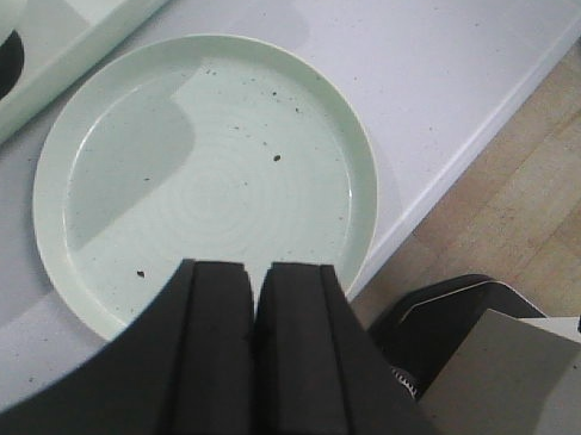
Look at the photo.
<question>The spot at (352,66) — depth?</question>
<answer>The camera is 0.354 m from the spot at (352,66).</answer>
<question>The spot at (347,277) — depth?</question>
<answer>The camera is 0.312 m from the spot at (347,277).</answer>
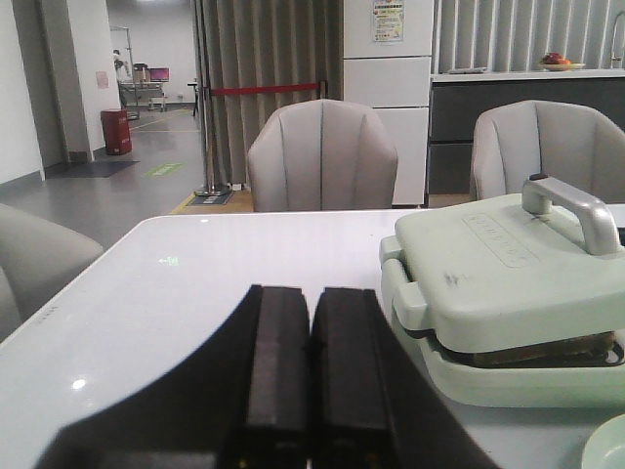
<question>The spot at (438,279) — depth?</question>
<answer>The camera is 0.396 m from the spot at (438,279).</answer>
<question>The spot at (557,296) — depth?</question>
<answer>The camera is 0.341 m from the spot at (557,296).</answer>
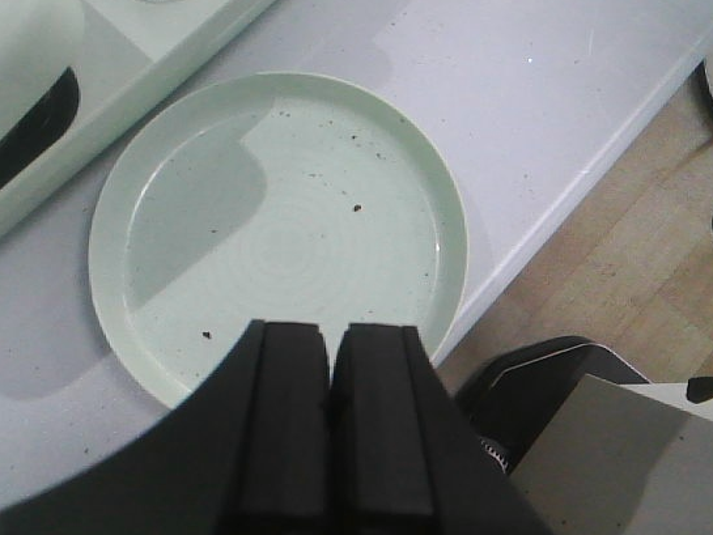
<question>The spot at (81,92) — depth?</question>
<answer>The camera is 0.284 m from the spot at (81,92).</answer>
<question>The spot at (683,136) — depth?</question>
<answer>The camera is 1.229 m from the spot at (683,136).</answer>
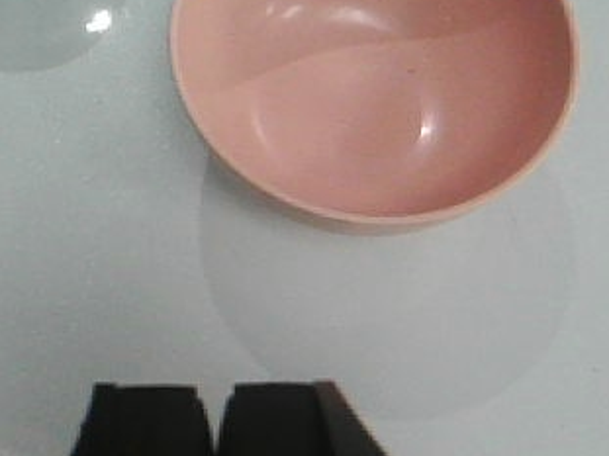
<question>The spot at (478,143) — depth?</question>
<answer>The camera is 0.350 m from the spot at (478,143).</answer>
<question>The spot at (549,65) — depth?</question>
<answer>The camera is 0.334 m from the spot at (549,65).</answer>
